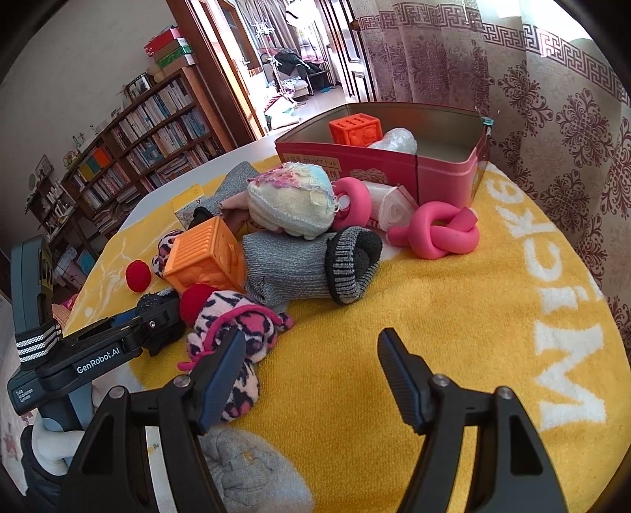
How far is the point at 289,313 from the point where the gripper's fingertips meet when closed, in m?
0.045

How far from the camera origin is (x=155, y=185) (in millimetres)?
1553

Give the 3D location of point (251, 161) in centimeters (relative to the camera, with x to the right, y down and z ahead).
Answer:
(-12.0, -21.5, 43.5)

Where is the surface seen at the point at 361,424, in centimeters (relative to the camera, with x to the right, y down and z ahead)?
(2.7, 8.5, 11.1)

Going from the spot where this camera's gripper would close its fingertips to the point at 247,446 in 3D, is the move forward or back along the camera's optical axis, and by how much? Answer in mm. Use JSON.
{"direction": "back", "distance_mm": 31}

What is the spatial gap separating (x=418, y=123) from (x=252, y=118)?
5.798 ft

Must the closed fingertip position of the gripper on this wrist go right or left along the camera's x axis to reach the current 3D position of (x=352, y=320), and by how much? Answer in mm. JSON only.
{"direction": "right", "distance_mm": 25}

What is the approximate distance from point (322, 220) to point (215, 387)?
119 millimetres

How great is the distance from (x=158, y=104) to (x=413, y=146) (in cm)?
170.1

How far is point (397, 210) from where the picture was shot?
17.8 cm

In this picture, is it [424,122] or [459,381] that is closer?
[459,381]

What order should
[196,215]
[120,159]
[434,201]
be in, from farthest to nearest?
[120,159], [196,215], [434,201]

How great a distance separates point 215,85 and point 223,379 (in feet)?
5.853

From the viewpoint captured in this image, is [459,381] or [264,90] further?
[264,90]

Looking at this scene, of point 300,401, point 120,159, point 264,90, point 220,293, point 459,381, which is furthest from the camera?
point 264,90

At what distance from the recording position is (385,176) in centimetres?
19.8

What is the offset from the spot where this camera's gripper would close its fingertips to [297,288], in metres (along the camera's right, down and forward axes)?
(-0.010, -0.025, 0.021)

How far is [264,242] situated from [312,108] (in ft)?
12.103

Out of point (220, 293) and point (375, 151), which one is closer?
point (220, 293)

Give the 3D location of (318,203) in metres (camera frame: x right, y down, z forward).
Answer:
(0.004, -0.042, 0.148)

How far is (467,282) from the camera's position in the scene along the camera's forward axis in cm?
14.3

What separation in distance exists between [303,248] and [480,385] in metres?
0.141

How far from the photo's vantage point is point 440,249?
0.155 m

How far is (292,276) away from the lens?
5.69 inches

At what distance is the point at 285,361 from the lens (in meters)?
0.150

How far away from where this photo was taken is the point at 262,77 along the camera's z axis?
311.1cm

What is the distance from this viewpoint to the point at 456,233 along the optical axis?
14.6cm
